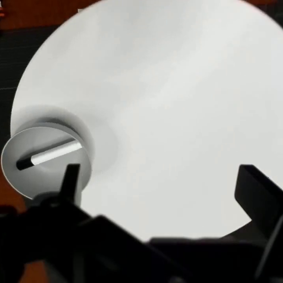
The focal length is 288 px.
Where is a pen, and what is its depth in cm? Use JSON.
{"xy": [51, 154], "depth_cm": 55.6}
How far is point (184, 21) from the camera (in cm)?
48.0
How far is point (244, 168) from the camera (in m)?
0.153
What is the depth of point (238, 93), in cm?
53.5
